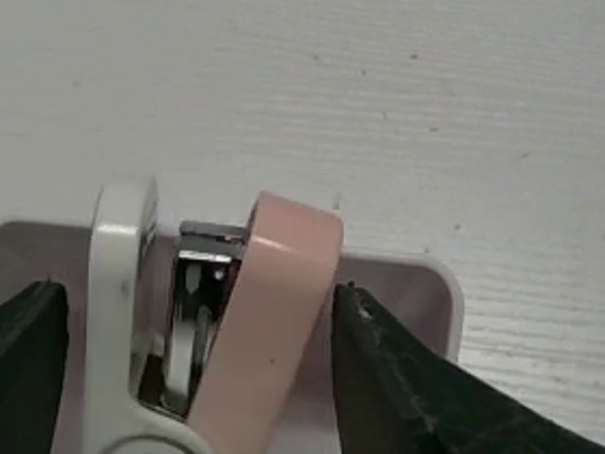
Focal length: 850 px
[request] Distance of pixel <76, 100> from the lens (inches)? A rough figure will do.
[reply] The estimated depth of pixel <76, 100> from the camera is 13 inches.
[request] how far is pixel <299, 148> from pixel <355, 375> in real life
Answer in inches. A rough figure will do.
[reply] distance from pixel <355, 375> to pixel <299, 148> is roughly 8 inches
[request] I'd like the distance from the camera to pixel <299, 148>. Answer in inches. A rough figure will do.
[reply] Pixel <299, 148> has a depth from the camera of 12 inches.
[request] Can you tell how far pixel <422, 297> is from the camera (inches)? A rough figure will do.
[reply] In this image, the depth of pixel <422, 297> is roughly 7 inches.
